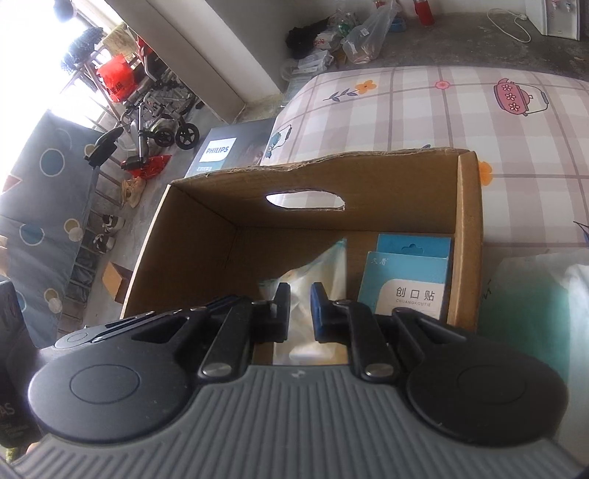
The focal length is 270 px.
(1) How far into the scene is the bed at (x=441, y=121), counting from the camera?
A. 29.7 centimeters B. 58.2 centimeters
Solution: A
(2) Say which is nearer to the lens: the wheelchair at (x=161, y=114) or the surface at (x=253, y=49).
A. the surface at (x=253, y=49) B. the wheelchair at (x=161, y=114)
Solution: A
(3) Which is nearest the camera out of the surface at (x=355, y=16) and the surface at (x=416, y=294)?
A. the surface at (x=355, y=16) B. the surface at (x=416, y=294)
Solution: B
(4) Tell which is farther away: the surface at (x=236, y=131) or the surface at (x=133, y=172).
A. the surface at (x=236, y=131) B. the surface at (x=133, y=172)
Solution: B
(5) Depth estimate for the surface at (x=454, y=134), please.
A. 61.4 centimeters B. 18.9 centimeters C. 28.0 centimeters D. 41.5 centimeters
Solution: C
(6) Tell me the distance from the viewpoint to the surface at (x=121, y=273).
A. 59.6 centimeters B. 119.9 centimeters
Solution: B
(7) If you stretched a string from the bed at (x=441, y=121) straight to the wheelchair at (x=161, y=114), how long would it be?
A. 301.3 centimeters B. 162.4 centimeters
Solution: B
